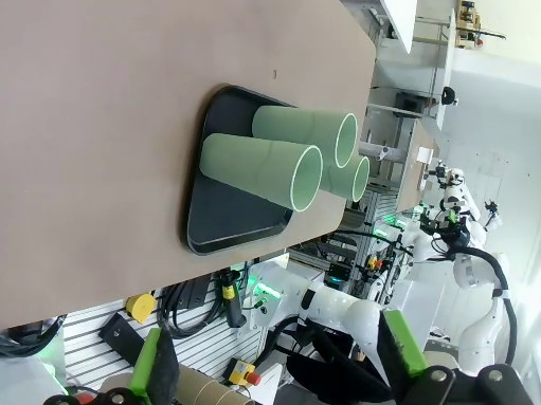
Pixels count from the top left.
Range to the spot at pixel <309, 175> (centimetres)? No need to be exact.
The camera is 52cm from the spot at pixel <309, 175>.
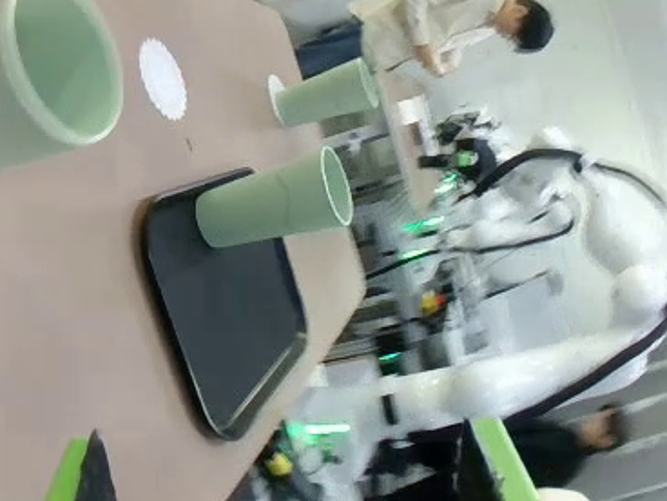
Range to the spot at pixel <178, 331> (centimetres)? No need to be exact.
The camera is 62cm from the spot at pixel <178, 331>.
